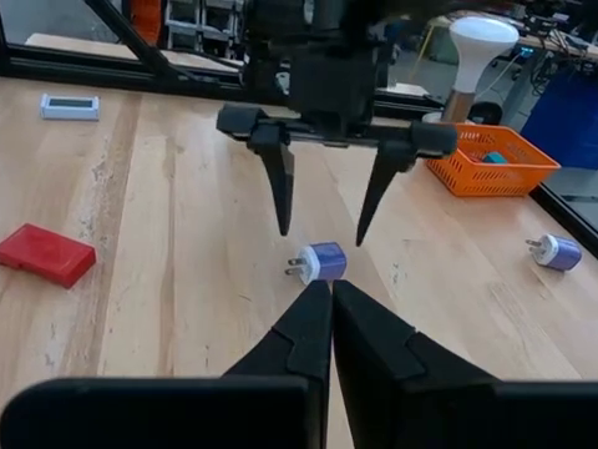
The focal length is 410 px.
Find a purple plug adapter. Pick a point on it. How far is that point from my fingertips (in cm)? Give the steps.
Where the fingertips would meet: at (329, 295), depth ≈ 10.9 cm
Purple plug adapter: at (322, 262), depth ≈ 33.7 cm
Ahead = object depth - fingertip depth = 33.7 - 10.9 = 22.8 cm
Right of the fingertips ≈ 1.6 cm
Down from the fingertips ≈ 1.2 cm
Total distance = √(ahead² + right² + down²) = √(22.8² + 1.6² + 1.2²) = 22.9 cm
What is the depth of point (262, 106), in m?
0.63
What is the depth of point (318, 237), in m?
0.41
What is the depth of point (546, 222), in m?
0.53
